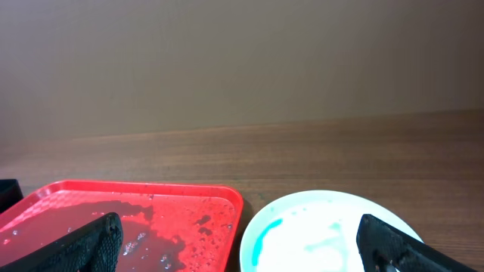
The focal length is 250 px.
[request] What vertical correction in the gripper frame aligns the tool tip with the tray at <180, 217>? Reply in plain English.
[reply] Move the gripper 188mm down.
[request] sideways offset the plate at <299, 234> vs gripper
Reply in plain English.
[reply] Estimate: 73mm right.
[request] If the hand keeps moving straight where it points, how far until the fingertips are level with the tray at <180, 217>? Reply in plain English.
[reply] 203mm from the fingertips.
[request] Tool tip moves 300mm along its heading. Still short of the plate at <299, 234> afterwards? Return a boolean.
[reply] False
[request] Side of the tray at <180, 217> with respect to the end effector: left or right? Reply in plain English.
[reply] I'd say left.
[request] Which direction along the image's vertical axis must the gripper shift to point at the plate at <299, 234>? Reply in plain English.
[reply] It's down.
